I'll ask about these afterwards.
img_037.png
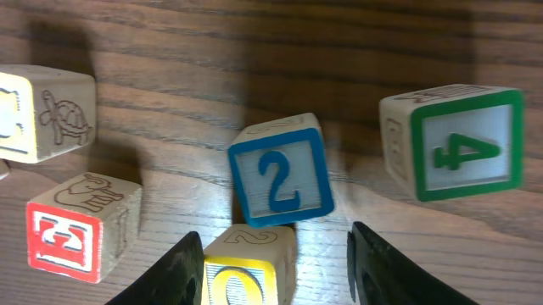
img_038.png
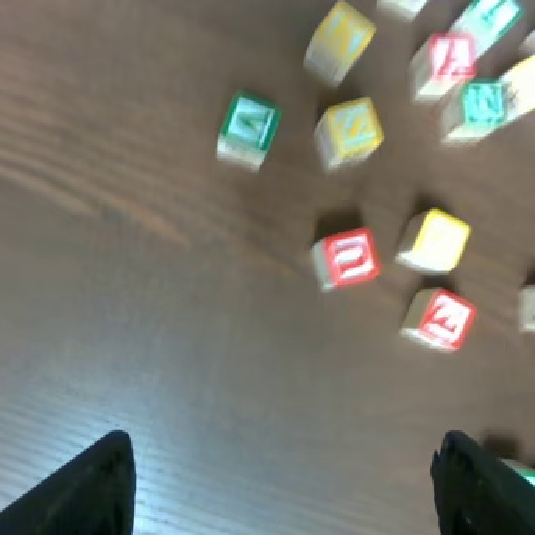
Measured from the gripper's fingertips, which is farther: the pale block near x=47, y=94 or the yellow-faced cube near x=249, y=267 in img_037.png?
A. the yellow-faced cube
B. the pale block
B

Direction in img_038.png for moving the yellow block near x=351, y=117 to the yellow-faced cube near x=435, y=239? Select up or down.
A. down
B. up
A

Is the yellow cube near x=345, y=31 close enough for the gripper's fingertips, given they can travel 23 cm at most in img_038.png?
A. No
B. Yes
A

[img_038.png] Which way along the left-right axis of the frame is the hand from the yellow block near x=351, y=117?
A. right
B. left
B

